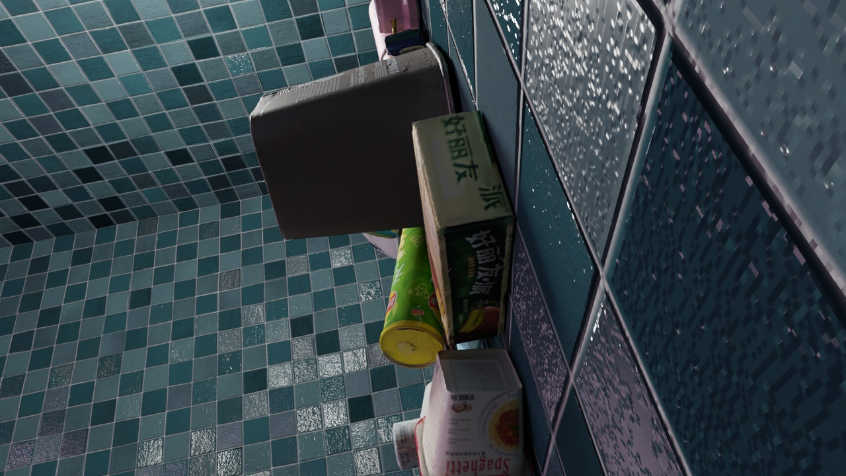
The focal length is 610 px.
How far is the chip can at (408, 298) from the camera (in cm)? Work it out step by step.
Opposite edges: (412, 227), (411, 368)
Physical span across the view ≈ 17.0 cm
Span in pixels = √((412 - 411)² + (368 - 227)²) = 141 px
Depth = focal length · physical span / span in pixels = 610 · 17.0 / 141 = 73.5 cm
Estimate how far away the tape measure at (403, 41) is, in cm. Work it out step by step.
Opposite edges: (385, 47), (425, 35)
Physical span across the view ≈ 5.5 cm
Span in pixels = √((425 - 385)² + (47 - 35)²) = 42 px
Depth = focal length · physical span / span in pixels = 610 · 5.5 / 42 = 79.9 cm
